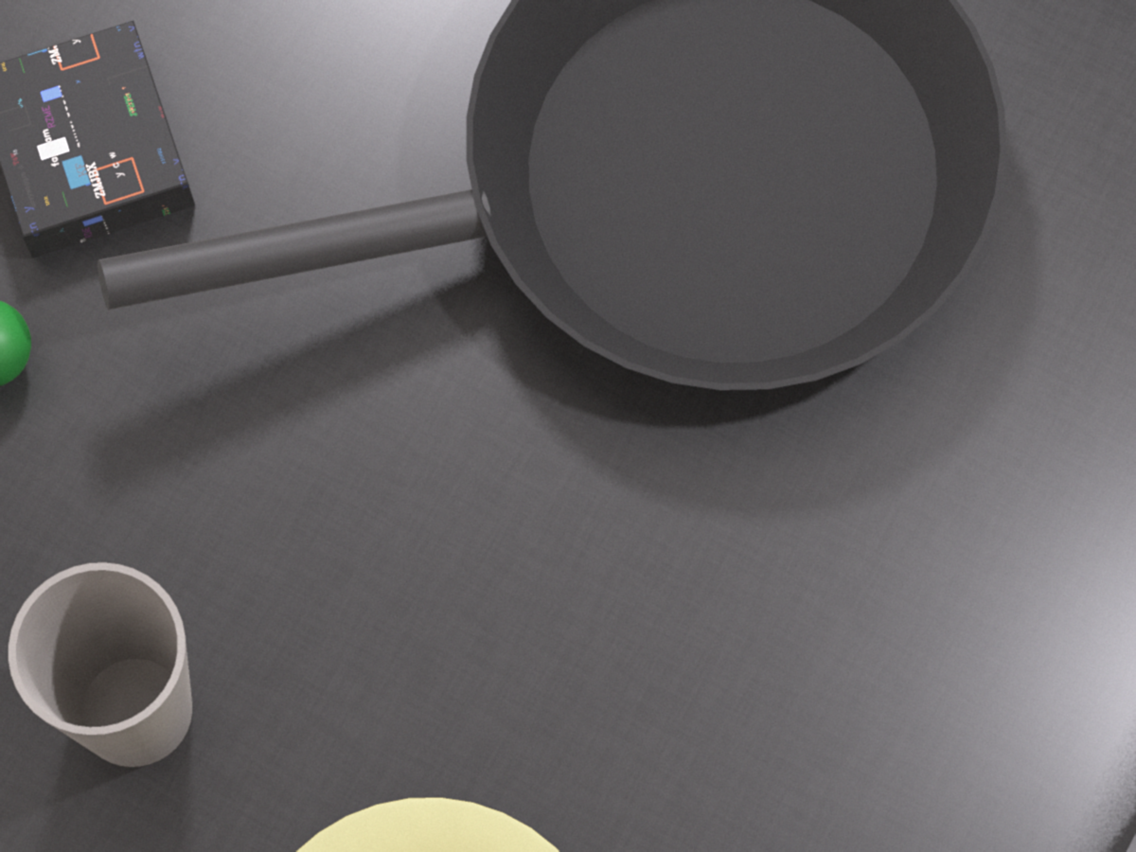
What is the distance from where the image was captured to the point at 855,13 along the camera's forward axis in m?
1.473

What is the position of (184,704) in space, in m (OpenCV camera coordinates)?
(-0.160, 0.116, 1.330)

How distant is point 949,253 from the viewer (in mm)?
1414

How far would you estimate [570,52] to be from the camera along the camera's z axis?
57.91 inches

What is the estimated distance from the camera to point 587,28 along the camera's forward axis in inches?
57.95

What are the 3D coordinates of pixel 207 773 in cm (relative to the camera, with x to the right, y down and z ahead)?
(-15.5, 15.0, 137.3)

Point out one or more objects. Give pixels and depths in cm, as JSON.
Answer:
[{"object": "box", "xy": [86, 141], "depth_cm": 143.7}]

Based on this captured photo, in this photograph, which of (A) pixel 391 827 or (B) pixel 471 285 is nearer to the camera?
(A) pixel 391 827

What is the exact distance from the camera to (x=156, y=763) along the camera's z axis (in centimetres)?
137.5

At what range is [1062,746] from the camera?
1372mm

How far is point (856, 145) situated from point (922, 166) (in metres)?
0.032

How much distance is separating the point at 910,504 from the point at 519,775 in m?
0.210

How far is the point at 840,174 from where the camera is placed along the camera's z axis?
145.3 cm

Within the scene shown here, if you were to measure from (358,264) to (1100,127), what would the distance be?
34.5cm

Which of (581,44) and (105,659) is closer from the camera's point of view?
(105,659)

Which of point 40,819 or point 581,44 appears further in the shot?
point 581,44

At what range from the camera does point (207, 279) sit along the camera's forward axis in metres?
1.378

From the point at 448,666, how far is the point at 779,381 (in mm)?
190
